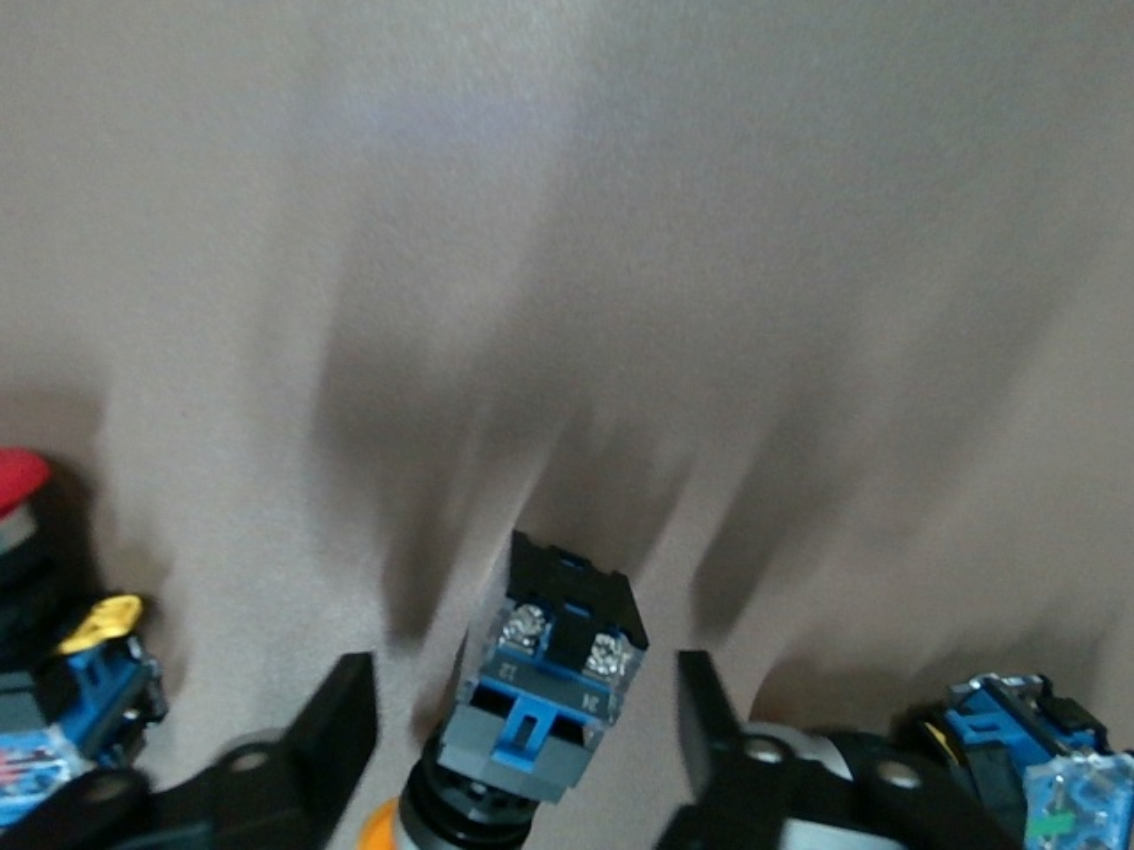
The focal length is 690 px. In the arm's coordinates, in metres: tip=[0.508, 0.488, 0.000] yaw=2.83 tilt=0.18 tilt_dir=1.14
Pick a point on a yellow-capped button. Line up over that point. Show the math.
Yellow-capped button: pixel (116, 615)
Where the gripper would land: (526, 677)
Offset right in the image ≈ -0.085 m
Offset up in the image ≈ 0.025 m
Image right, in the arm's axes = (cos(yaw), sin(yaw)) = (cos(2.83), sin(2.83)) = (-0.952, 0.307)
Image up, in the arm's axes = (-sin(yaw), cos(yaw)) = (-0.307, -0.952)
Move = offset right × image right + offset up × image up = -0.085 × (-0.952, 0.307) + 0.025 × (-0.307, -0.952) = (0.073, -0.050) m
Target = tip + move = (0.508, 0.488) + (0.073, -0.050) = (0.581, 0.438) m
Distance to move = √(0.073² + (-0.050)²) = 0.088 m
Lined up before moving (within 0.02 m)? 0.088 ≥ 0.02, so no
